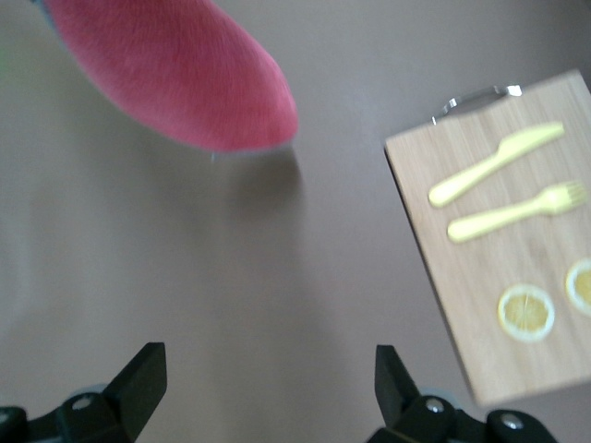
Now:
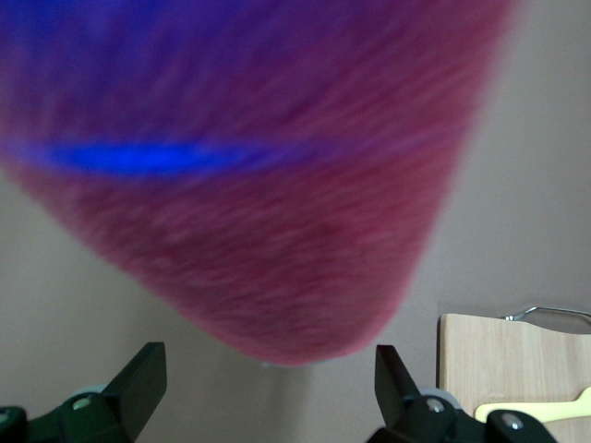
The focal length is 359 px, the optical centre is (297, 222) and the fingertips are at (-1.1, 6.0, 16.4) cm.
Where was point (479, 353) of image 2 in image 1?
[418, 155]
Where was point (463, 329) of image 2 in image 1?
[401, 146]
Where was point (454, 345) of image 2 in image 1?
[398, 159]
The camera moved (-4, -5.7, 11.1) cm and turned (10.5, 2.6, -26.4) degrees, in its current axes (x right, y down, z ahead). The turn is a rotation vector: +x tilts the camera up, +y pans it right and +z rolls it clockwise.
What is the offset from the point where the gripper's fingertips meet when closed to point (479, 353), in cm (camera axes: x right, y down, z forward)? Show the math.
Same point in image 1: (418, 155)
Lens distortion: small
Corrected for the turn = (418, 155) rotated by (-10.5, -2.6, 26.4) degrees = (402, 276)
Parallax in x = 402 - 479 = -77 px
Pixels from centre = 402 - 297 = 105 px
Depth = (focal length * move right - pixels from centre * move ahead) / parallax = (359 * (-4) - 105 * 11.1) / (-77) = (-1436 - 1165.5) / (-77) = -2601.5 / (-77) = 33.8 cm
Right of the camera ≈ 17.3 cm
Down from the camera ≈ 12.5 cm
Offset = (right, down, depth) - fingertips = (17.3, 12.5, 33.8) - (-1.1, 6.0, 16.4) = (18.4, 6.5, 17.4) cm
Between the fingers? no
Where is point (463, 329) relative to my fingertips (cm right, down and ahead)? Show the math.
Same point in image 1: (401, 146)
Lens distortion: small
Corrected for the turn = (401, 146) rotated by (-10.5, -2.6, 26.4) degrees = (391, 260)
Parallax in x = 391 - 463 = -72 px
Pixels from centre = 391 - 297 = 94 px
Depth = (focal length * move right - pixels from centre * move ahead) / parallax = (359 * (-4) - 94 * 11.1) / (-72) = (-1436 - 1043.4) / (-72) = -2479.4 / (-72) = 34.4 cm
Right of the camera ≈ 16.0 cm
Down from the camera ≈ 10.4 cm
Offset = (right, down, depth) - fingertips = (16.0, 10.4, 34.4) - (-1.1, 6.0, 16.4) = (17.1, 4.4, 18.0) cm
Between the fingers? no
